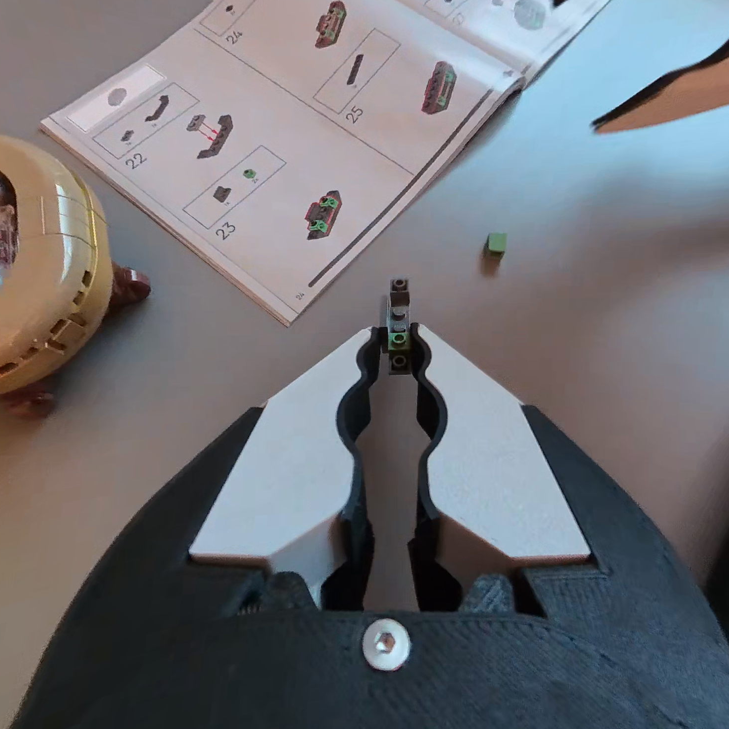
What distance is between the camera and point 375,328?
0.433ft

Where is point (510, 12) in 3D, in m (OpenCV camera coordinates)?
(0.092, -0.218, 0.243)

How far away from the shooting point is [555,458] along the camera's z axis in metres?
0.08

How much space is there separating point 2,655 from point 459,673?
182 millimetres

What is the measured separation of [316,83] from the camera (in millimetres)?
225

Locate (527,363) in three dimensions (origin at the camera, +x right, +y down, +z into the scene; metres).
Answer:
(0.074, 0.000, 0.173)

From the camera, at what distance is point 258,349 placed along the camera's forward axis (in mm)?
181

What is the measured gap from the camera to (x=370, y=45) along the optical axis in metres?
0.23

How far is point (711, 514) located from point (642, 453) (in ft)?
0.11

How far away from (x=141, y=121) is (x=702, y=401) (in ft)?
1.01

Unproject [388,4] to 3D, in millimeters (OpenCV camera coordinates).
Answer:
(15, -211, 236)

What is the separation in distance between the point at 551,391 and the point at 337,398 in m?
0.11

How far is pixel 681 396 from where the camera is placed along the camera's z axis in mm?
165

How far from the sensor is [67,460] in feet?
0.56

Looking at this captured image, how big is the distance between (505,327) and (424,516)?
0.417 feet

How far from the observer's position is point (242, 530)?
7.0cm

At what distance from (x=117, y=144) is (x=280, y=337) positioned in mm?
140

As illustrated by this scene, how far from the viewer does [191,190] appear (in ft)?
0.69
